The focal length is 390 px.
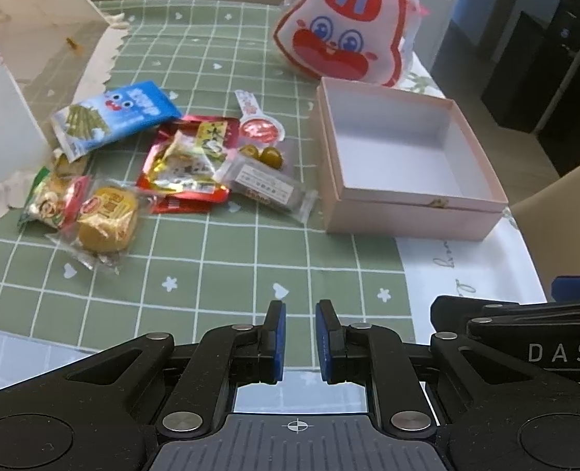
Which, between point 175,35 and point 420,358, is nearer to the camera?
point 420,358

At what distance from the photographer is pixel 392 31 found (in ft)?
1.570

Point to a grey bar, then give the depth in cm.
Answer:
[269,184], 40.5 cm

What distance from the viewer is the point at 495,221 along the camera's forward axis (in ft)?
1.323

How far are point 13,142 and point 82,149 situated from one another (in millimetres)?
92

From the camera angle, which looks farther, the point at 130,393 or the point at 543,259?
the point at 543,259

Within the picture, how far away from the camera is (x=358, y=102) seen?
0.490m

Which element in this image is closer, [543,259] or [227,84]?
[227,84]

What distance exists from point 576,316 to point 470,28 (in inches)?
146.74

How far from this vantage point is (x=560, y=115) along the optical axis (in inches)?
76.26

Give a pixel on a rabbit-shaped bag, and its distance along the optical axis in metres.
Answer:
[346, 24], 0.488 metres

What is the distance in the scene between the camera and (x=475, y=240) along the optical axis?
0.427m

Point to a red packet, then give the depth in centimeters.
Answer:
[186, 164], 40.3 centimeters

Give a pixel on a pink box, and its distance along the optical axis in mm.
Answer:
(414, 205), 375 mm

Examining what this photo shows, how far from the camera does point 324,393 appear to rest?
0.990 feet

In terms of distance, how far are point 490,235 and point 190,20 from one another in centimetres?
65.5

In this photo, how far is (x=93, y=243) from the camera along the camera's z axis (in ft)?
1.061

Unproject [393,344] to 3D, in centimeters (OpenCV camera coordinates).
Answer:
(2.6, 2.8, 9.3)

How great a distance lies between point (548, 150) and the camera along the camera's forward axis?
81.95 inches

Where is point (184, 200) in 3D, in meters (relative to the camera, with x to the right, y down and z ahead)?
(-0.111, -0.037, 0.395)

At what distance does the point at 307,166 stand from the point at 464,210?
0.626ft

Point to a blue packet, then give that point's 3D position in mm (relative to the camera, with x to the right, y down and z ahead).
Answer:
(116,119), at (-202, -132, 403)
